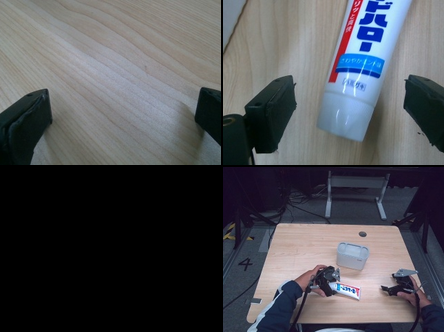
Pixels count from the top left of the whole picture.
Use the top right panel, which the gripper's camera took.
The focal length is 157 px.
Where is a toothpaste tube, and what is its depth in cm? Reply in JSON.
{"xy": [356, 68], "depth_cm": 10.4}
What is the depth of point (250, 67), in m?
0.151
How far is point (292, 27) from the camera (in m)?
0.152
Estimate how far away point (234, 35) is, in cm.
15.6
